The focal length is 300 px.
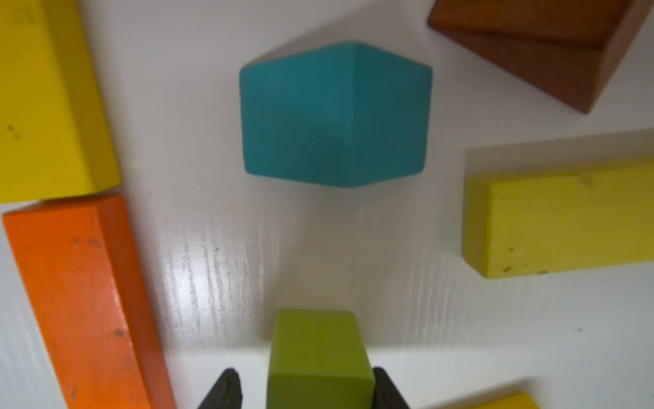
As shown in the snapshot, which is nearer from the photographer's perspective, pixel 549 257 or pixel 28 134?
pixel 28 134

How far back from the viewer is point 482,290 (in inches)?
4.80

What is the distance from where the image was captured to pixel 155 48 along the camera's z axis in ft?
0.285

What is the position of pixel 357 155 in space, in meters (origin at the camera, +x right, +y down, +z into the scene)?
(0.007, -0.011, 0.077)

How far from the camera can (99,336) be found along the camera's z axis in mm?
91

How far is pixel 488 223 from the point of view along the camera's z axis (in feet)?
0.326

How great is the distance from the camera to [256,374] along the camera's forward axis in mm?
118

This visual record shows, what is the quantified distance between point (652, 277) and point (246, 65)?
169mm

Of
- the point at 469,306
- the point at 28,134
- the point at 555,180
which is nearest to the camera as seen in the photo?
the point at 28,134

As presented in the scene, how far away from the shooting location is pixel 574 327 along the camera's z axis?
0.129m

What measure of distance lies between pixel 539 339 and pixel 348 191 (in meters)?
0.100

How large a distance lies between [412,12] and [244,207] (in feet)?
0.254

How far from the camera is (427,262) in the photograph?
0.117 meters

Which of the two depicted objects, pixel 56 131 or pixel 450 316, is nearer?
pixel 56 131

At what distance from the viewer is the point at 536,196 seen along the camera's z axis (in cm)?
9.9

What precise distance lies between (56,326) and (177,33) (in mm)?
95

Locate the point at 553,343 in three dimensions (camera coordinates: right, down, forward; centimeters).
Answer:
(9.2, 5.4, 13.0)

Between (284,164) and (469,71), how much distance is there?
66mm

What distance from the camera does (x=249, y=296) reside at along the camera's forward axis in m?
0.110

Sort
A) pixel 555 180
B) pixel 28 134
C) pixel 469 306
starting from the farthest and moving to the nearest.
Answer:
pixel 469 306, pixel 555 180, pixel 28 134

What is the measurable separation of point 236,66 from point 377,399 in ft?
0.327

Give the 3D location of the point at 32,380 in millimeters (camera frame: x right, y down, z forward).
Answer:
(-114, 63, 102)

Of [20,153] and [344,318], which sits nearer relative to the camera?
[20,153]
